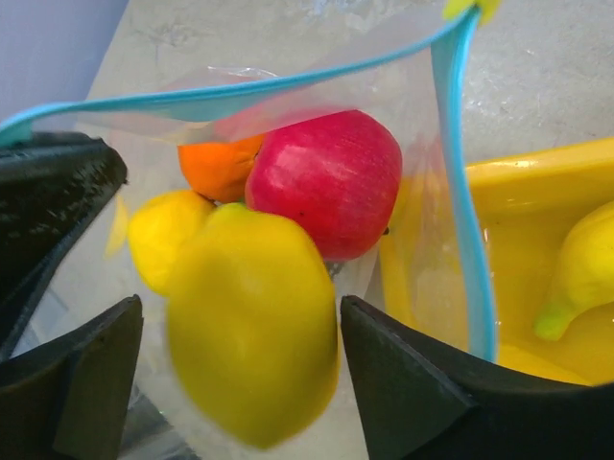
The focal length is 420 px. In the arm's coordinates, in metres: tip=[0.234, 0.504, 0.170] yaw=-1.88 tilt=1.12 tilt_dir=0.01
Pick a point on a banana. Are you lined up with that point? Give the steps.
Banana: pixel (599, 277)
Where the gripper would land if it went straight down: (241, 309)
Error right in the picture ~ 0.113 m
Error up in the picture ~ 0.013 m
Picture right, in the arm's axes = (cos(yaw), sin(yaw)) = (cos(-1.88), sin(-1.88)) = (-0.304, -0.953)
Picture up, in the arm's axes = (-sin(yaw), cos(yaw)) = (0.953, -0.304)
Move = error right * picture right + error up * picture up = 0.113 * (-0.304, -0.953) + 0.013 * (0.953, -0.304) = (-0.022, -0.112) m
Target = tip + move = (0.234, 0.504) + (-0.022, -0.112) = (0.212, 0.392) m
Length of the move = sqrt((-0.022)**2 + (-0.112)**2) = 0.114 m
Lined up (within 0.02 m)? 0.114 >= 0.02, so no
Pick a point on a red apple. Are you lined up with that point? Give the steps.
Red apple: pixel (327, 170)
Where the gripper would land if it went straight down: (241, 309)
Error right in the picture ~ 0.022 m
Error up in the picture ~ 0.059 m
Picture right, in the arm's axes = (cos(yaw), sin(yaw)) = (cos(-1.88), sin(-1.88)) = (-0.304, -0.953)
Picture up, in the arm's axes = (-sin(yaw), cos(yaw)) = (0.953, -0.304)
Move = error right * picture right + error up * picture up = 0.022 * (-0.304, -0.953) + 0.059 * (0.953, -0.304) = (0.050, -0.039) m
Target = tip + move = (0.234, 0.504) + (0.050, -0.039) = (0.284, 0.465) m
Length of the move = sqrt(0.050**2 + (-0.039)**2) = 0.063 m
Lined up (within 0.02 m)? 0.063 >= 0.02, so no
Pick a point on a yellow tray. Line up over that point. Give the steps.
Yellow tray: pixel (536, 191)
Where the gripper would land if it went straight down: (241, 309)
Error right in the picture ~ 0.099 m
Error up in the picture ~ 0.056 m
Picture right, in the arm's axes = (cos(yaw), sin(yaw)) = (cos(-1.88), sin(-1.88)) = (-0.304, -0.953)
Picture up, in the arm's axes = (-sin(yaw), cos(yaw)) = (0.953, -0.304)
Move = error right * picture right + error up * picture up = 0.099 * (-0.304, -0.953) + 0.056 * (0.953, -0.304) = (0.023, -0.111) m
Target = tip + move = (0.234, 0.504) + (0.023, -0.111) = (0.257, 0.393) m
Length of the move = sqrt(0.023**2 + (-0.111)**2) = 0.113 m
Already lined up (within 0.02 m)? 0.113 >= 0.02, so no
